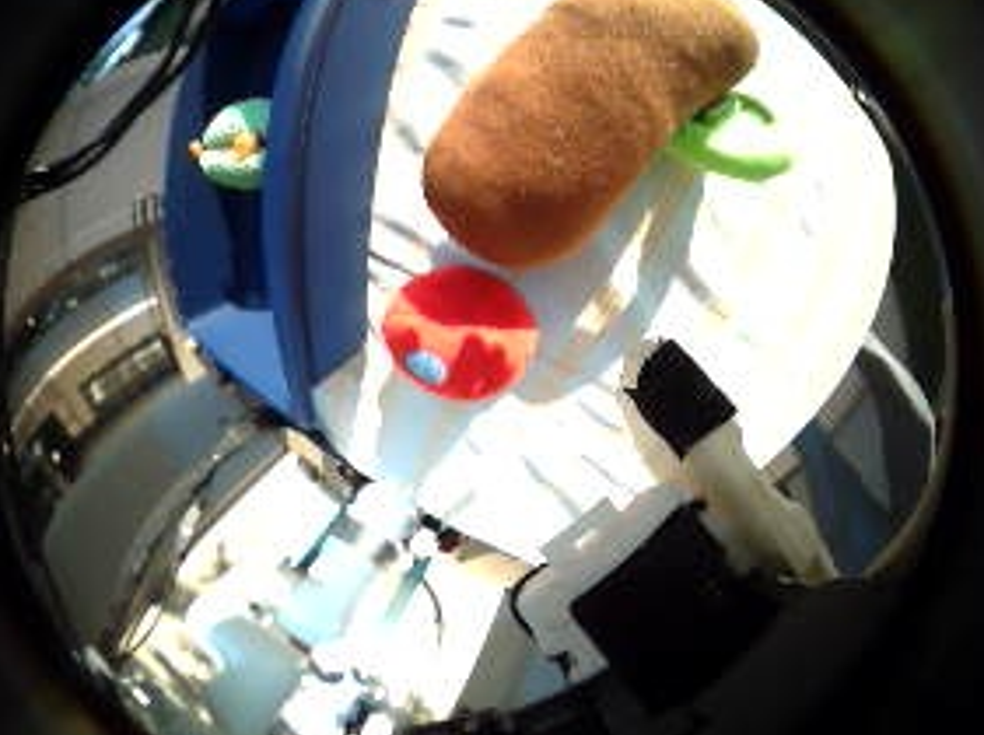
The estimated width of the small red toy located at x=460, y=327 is 73 millimetres.
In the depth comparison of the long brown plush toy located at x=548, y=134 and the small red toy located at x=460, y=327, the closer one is the long brown plush toy.
